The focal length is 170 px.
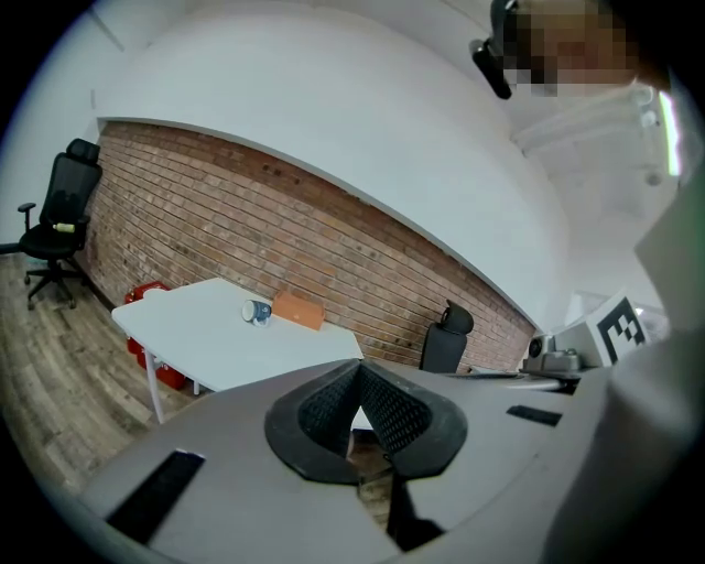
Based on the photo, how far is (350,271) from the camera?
34.55 inches

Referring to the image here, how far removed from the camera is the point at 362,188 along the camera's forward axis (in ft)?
2.275

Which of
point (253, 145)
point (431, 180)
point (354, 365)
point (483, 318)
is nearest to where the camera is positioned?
point (354, 365)

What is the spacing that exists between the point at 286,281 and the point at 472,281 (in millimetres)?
1231

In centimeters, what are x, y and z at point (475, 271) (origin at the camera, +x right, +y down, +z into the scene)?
(78.7, -5.4, 95.0)

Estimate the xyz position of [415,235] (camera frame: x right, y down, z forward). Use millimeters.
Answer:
(358, -263, 927)

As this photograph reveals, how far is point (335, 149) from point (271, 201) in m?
0.398

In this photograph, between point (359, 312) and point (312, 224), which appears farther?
point (359, 312)

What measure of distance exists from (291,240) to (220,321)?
0.492 metres

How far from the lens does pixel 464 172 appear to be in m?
0.791

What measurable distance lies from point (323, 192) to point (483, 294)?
4.407 feet

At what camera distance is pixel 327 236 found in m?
0.827

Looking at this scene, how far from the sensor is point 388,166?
69.9cm

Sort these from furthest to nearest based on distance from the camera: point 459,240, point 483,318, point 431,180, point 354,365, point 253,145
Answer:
point 483,318 > point 459,240 > point 431,180 > point 253,145 > point 354,365

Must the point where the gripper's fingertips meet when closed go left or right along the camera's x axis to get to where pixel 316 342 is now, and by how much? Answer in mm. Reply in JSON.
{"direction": "left", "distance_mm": 162}

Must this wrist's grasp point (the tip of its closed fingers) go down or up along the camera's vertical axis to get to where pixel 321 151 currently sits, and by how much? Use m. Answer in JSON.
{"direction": "up", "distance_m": 0.627}

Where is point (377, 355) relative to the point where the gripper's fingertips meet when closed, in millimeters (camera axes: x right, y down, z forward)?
(132, 421, 875)

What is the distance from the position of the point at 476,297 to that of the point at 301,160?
1.428 m

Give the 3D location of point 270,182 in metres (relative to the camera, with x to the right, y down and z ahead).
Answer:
(-0.430, -0.498, 0.723)

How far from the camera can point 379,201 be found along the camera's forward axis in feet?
2.368

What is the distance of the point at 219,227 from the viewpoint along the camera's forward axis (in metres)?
0.698

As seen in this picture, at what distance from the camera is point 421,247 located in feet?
3.100

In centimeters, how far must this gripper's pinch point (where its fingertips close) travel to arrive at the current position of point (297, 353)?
48.4

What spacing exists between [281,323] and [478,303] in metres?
1.358

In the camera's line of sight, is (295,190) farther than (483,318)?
No

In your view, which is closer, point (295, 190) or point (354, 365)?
point (354, 365)

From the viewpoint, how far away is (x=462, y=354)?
37.81 inches
